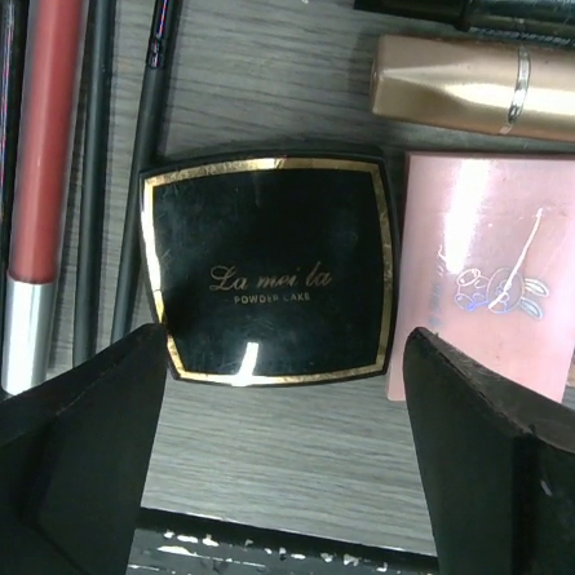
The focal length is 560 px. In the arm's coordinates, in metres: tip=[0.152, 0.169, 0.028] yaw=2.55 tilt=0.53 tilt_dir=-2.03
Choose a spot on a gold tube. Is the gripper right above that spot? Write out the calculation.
Gold tube: pixel (553, 92)
Going straight down, the gripper lands at: (282, 337)
Error right in the image ~ 0.061 m
Error up in the image ~ 0.064 m
Image right, in the arm's axes = (cos(yaw), sin(yaw)) = (cos(2.55), sin(2.55)) = (-0.830, 0.558)
Image up, in the arm's axes = (-sin(yaw), cos(yaw)) = (-0.558, -0.830)
Move = error right * image right + error up * image up = 0.061 * (-0.830, 0.558) + 0.064 * (-0.558, -0.830) = (-0.086, -0.019) m
Target = tip + move = (0.152, 0.169) + (-0.086, -0.019) = (0.066, 0.150) m
Distance to move = sqrt((-0.086)**2 + (-0.019)**2) = 0.088 m
Lined up (within 0.02 m)? 0.088 >= 0.02, so no
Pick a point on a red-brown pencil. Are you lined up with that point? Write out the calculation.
Red-brown pencil: pixel (47, 149)
Going straight down, the gripper lands at: (282, 337)
Error right in the image ~ -0.063 m
Error up in the image ~ 0.048 m
Image right, in the arm's axes = (cos(yaw), sin(yaw)) = (cos(2.55), sin(2.55)) = (-0.830, 0.558)
Image up, in the arm's axes = (-sin(yaw), cos(yaw)) = (-0.558, -0.830)
Move = error right * image right + error up * image up = -0.063 * (-0.830, 0.558) + 0.048 * (-0.558, -0.830) = (0.026, -0.075) m
Target = tip + move = (0.152, 0.169) + (0.026, -0.075) = (0.178, 0.094) m
Distance to move = sqrt(0.026**2 + (-0.075)**2) = 0.079 m
Lined up (within 0.02 m)? 0.079 >= 0.02, so no
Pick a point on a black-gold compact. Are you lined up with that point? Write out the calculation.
Black-gold compact: pixel (269, 269)
Going straight down, the gripper lands at: (282, 337)
Error right in the image ~ -0.003 m
Error up in the image ~ 0.019 m
Image right, in the arm's axes = (cos(yaw), sin(yaw)) = (cos(2.55), sin(2.55)) = (-0.830, 0.558)
Image up, in the arm's axes = (-sin(yaw), cos(yaw)) = (-0.558, -0.830)
Move = error right * image right + error up * image up = -0.003 * (-0.830, 0.558) + 0.019 * (-0.558, -0.830) = (-0.008, -0.017) m
Target = tip + move = (0.152, 0.169) + (-0.008, -0.017) = (0.144, 0.152) m
Distance to move = sqrt((-0.008)**2 + (-0.017)**2) = 0.019 m
Lined up (within 0.02 m)? 0.019 < 0.02, so yes
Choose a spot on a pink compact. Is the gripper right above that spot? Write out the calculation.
Pink compact: pixel (501, 271)
Going straight down, the gripper lands at: (282, 337)
Error right in the image ~ 0.058 m
Error up in the image ~ 0.017 m
Image right, in the arm's axes = (cos(yaw), sin(yaw)) = (cos(2.55), sin(2.55)) = (-0.830, 0.558)
Image up, in the arm's axes = (-sin(yaw), cos(yaw)) = (-0.558, -0.830)
Move = error right * image right + error up * image up = 0.058 * (-0.830, 0.558) + 0.017 * (-0.558, -0.830) = (-0.058, 0.018) m
Target = tip + move = (0.152, 0.169) + (-0.058, 0.018) = (0.094, 0.187) m
Distance to move = sqrt((-0.058)**2 + 0.018**2) = 0.061 m
Lined up (within 0.02 m)? 0.061 >= 0.02, so no
